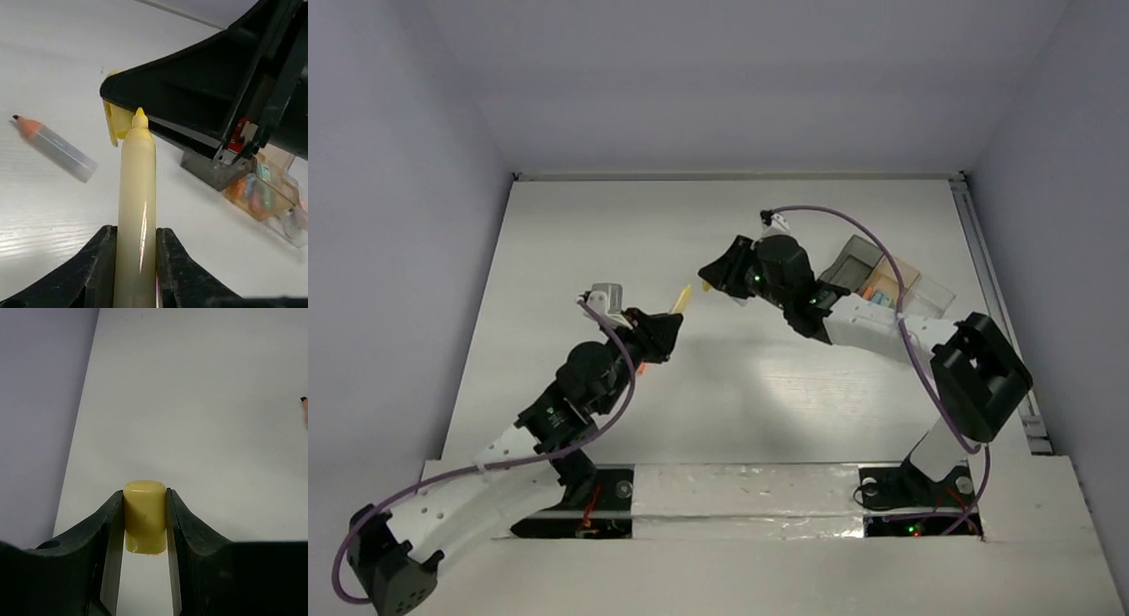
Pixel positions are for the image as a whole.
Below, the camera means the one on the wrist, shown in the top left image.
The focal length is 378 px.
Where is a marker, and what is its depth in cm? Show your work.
Pixel: (135, 178)
Edges: (117, 226), (155, 226)
Size in pixels = 155 - 117 = 38 px
True size ≈ 1.3 cm
Depth = focal length * true size / size in pixels = 378 * 1.3 / 38 = 12.9 cm
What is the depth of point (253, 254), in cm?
51.4
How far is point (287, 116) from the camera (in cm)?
21.0
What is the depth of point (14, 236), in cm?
33.8
